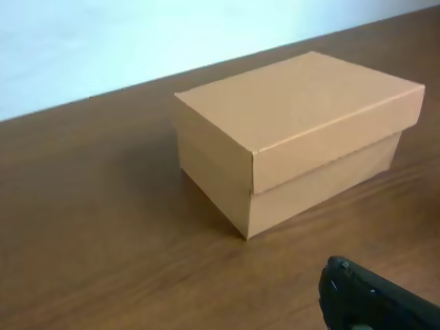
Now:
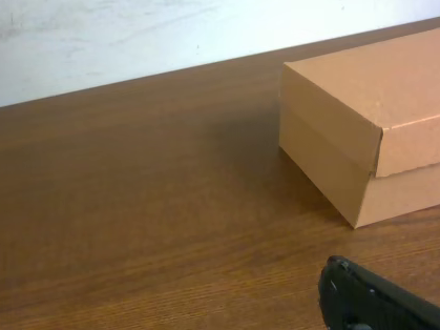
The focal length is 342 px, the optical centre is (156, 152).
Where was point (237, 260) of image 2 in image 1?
[146, 286]
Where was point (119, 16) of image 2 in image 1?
[18, 49]
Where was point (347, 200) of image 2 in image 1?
[237, 214]
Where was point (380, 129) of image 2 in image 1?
[251, 153]
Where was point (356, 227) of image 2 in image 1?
[248, 238]
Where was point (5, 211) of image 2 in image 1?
out of view
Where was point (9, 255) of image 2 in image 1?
out of view
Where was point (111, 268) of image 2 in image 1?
[22, 317]
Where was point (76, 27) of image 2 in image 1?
out of view
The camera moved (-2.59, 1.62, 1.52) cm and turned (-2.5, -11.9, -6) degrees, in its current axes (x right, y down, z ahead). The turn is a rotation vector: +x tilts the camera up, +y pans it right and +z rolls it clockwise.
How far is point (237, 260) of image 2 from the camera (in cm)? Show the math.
Match in image 1: (146, 286)
Lens distortion: small
Without the rotation = (146, 286) rotated by (2.5, 11.9, 6) degrees = (204, 272)
Parallax in x = 204 - 237 = -33 px
Pixels from centre = 204 - 156 = 48 px
Depth = (focal length * move right - pixels from centre * move ahead) / parallax = (342 * (-2.59) - 48 * 1.52) / (-33) = (-885.78 - 72.96) / (-33) = -958.74 / (-33) = 29.1 cm
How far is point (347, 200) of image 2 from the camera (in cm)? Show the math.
Match in image 1: (237, 214)
Lens distortion: small
Without the rotation = (237, 214) rotated by (2.5, 11.9, 6) degrees = (309, 215)
Parallax in x = 309 - 347 = -38 px
Pixels from centre = 309 - 156 = 153 px
Depth = (focal length * move right - pixels from centre * move ahead) / parallax = (342 * (-2.59) - 153 * 1.52) / (-38) = (-885.78 - 232.56) / (-38) = -1118.34 / (-38) = 29.4 cm
